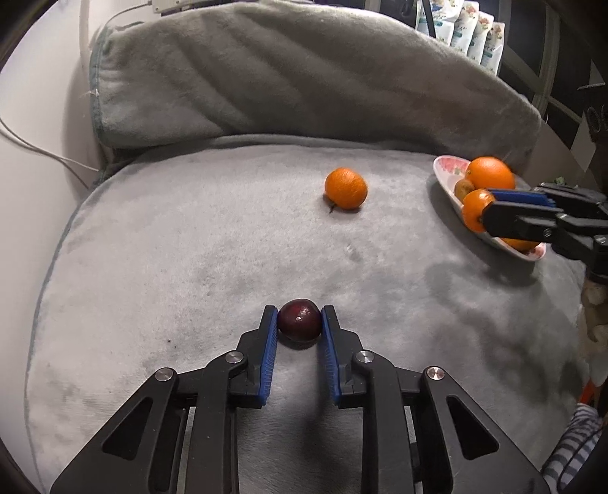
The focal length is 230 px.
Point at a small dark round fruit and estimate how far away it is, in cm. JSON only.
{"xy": [298, 321], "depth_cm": 11.0}
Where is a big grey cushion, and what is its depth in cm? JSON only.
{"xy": [171, 261], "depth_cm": 14.9}
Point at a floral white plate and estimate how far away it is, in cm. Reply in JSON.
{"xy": [448, 168], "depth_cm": 24.2}
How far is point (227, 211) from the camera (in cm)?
18.5
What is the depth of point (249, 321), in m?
0.128
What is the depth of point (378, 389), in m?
0.061
